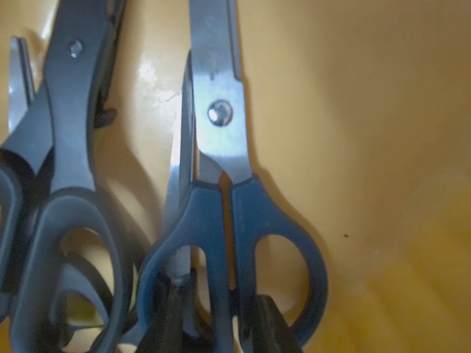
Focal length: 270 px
What is the projected distance from the fingertips to the blue scissors at <213, 100> along the approach direction? Use a full sentence. -> Counting only the direction the gripper points, the blue scissors at <213, 100> are ahead of the jaw tips by 2.7cm.
Estimate the sideways and vertical offset of the blue scissors at <213, 100> from the gripper's line of sight. Use a full sentence. -> The planar move that aligns the end effector with the blue scissors at <213, 100> is 0.3cm to the left and 5.9cm up.
